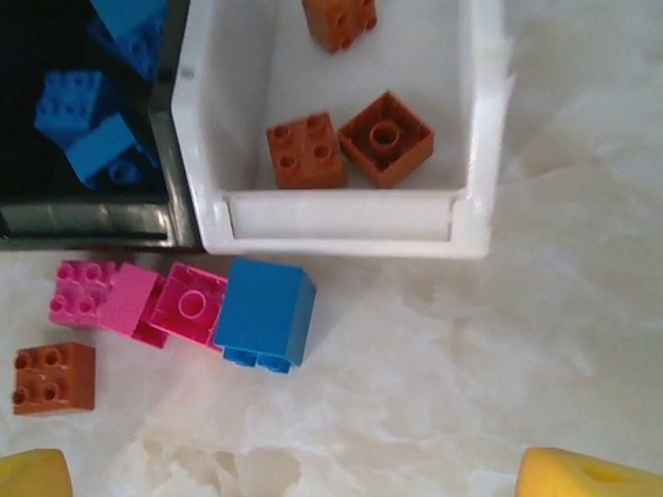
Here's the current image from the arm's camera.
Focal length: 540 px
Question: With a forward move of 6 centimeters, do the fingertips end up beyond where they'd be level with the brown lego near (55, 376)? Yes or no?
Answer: No.

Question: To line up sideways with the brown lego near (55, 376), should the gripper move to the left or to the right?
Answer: left

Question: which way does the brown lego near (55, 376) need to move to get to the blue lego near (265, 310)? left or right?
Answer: right

